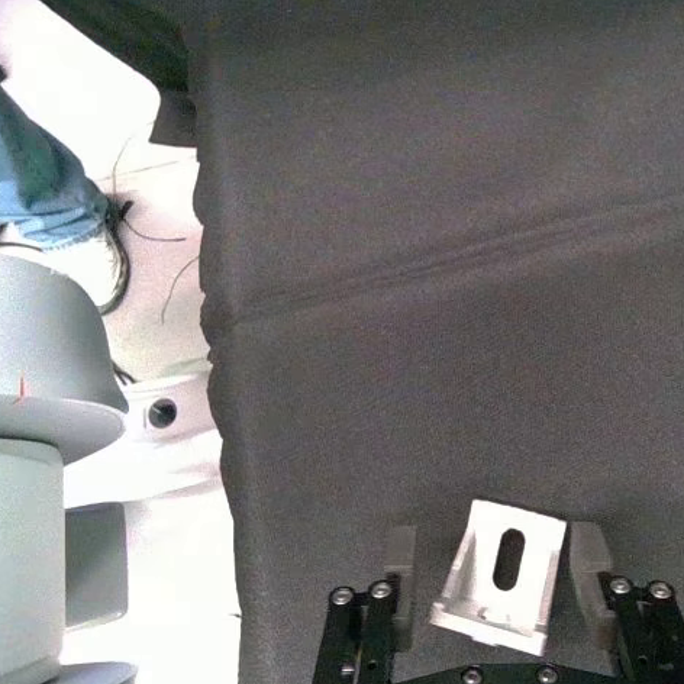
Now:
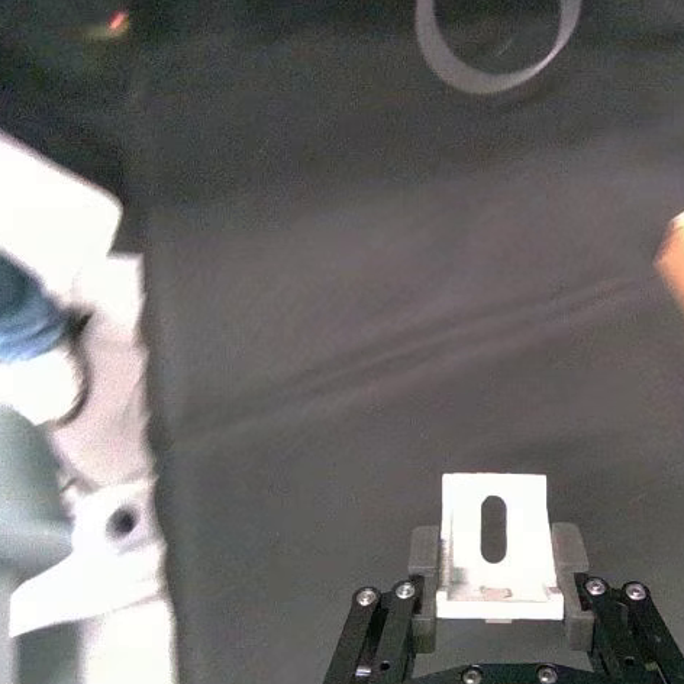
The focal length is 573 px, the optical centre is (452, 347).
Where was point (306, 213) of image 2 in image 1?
[392, 73]
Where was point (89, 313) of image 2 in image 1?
[128, 203]
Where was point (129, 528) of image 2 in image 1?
[173, 418]
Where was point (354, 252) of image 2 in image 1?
[448, 123]
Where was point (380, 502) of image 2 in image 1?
[468, 414]
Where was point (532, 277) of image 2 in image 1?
[664, 167]
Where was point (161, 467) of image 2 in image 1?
[216, 355]
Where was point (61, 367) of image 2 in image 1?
[100, 257]
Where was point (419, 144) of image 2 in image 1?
out of view
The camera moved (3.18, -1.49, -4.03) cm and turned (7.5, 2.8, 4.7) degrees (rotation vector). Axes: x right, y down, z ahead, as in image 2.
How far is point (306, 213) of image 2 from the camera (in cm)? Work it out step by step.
Match in image 1: (392, 73)
Lens distortion: small
Without the rotation = (392, 73) rotated by (-7.5, -2.8, -4.7) degrees = (349, 165)
Disparity in y = 165 - 213 = -48 px
Pixels from centre = 165 - 347 = -182 px
Depth = (focal length · move down - pixels from centre · move ahead) / disparity = (573 · (-1.49) - (-182) · (-4.03)) / (-48) = (-853.77 - 733.46) / (-48) = -1587.23 / (-48) = 33.1 cm
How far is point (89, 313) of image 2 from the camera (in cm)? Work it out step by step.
Match in image 1: (128, 203)
Lens distortion: small
Without the rotation = (128, 203) rotated by (-7.5, -2.8, -4.7) degrees = (90, 306)
Disparity in y = 306 - 313 = -7 px, too small to triangulate
Depth by eye ≈ 116.1 cm
